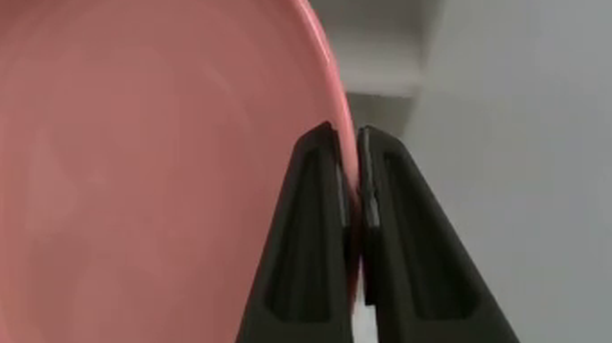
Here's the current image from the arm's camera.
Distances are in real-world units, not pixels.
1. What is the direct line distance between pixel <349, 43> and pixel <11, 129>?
Approx. 41.5 centimetres.
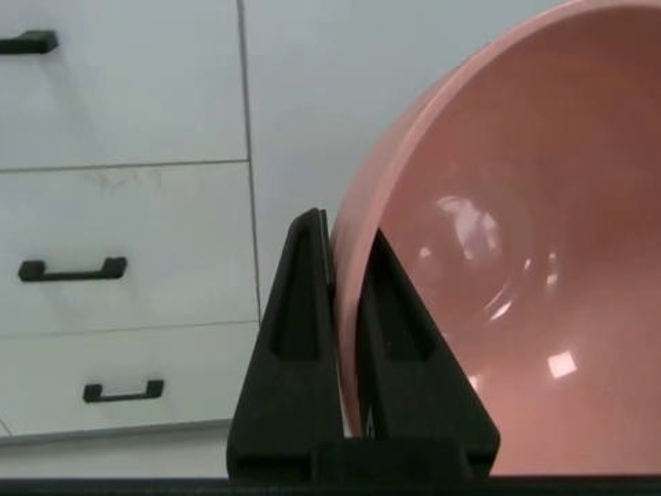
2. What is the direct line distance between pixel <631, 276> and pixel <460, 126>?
Approx. 8.7 centimetres.
